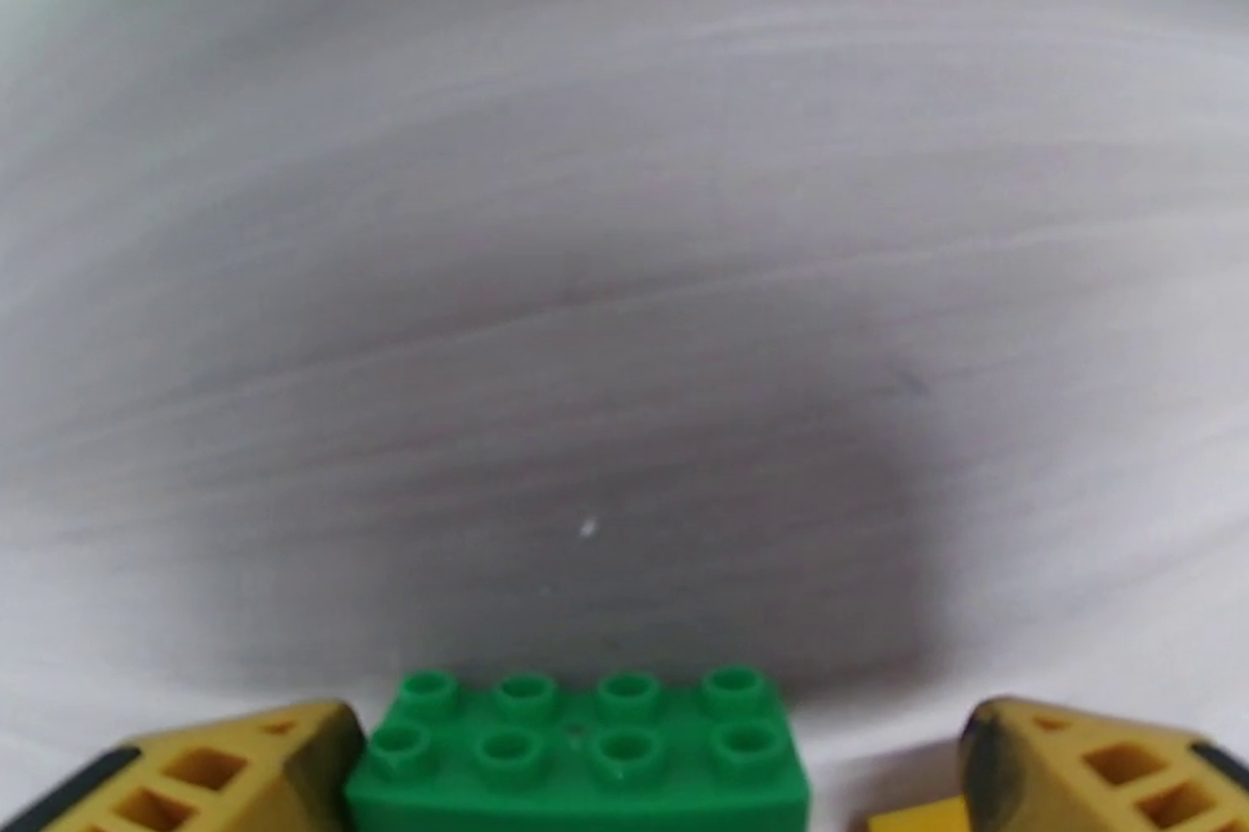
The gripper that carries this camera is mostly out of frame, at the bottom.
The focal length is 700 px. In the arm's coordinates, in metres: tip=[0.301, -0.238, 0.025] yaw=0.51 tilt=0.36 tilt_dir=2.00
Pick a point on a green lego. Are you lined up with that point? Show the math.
Green lego: at (632, 787)
Going straight down, the gripper lands at: (666, 755)
Error right in the image ≈ -0.005 m
Error up in the image ≈ 0.002 m
Image right, in the arm's axes = (cos(yaw), sin(yaw)) = (cos(0.51), sin(0.51)) = (0.873, 0.488)
Image up, in the arm's axes = (-sin(yaw), cos(yaw)) = (-0.488, 0.873)
Move = error right * image right + error up * image up = -0.005 * (0.873, 0.488) + 0.002 * (-0.488, 0.873) = (-0.005, -0.001) m
New position = tip + move = (0.301, -0.238) + (-0.005, -0.001) = (0.296, -0.239) m
Length of the move = sqrt((-0.005)^2 + (-0.001)^2) = 0.005 m
Lined up (within 0.02 m)? 0.005 < 0.02, so yes
